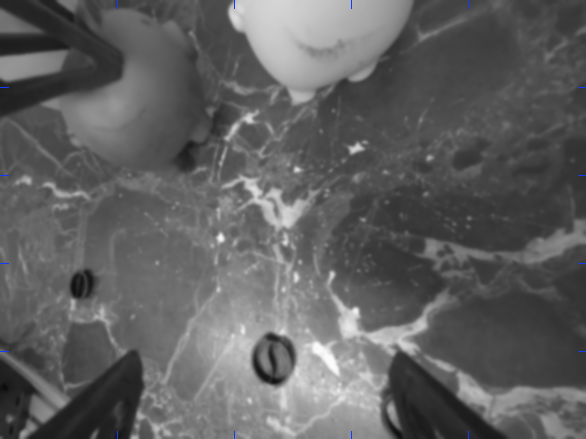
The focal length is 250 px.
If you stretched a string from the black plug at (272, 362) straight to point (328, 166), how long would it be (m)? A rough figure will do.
Close to 0.16 m.

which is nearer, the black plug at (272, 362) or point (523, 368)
Point (523, 368) is the nearer one.

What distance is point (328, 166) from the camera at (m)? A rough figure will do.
Approximately 0.21 m.

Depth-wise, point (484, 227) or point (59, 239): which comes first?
That's point (484, 227).

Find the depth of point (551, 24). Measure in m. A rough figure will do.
Depth: 0.19 m.

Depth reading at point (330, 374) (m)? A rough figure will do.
It's about 0.20 m away.

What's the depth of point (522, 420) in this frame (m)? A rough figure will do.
Approximately 0.17 m.

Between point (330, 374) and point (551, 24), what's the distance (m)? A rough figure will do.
Looks like 0.27 m.

